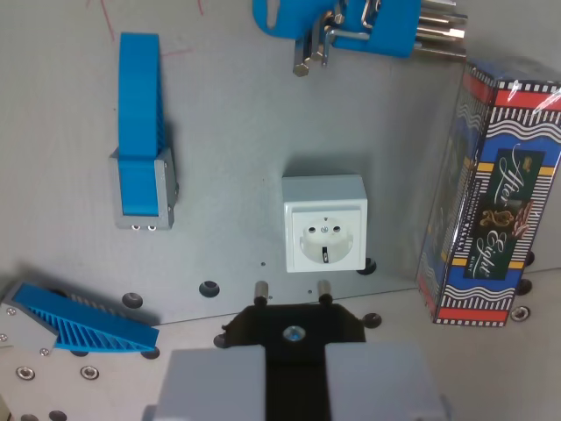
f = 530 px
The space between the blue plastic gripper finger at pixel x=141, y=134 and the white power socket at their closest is 0.091 meters.
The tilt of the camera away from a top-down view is 27°.
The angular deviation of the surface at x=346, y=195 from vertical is 5°.
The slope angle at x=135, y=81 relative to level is 25°.
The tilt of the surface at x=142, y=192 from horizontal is 1°.
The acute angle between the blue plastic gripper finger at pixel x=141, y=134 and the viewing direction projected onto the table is 4°.
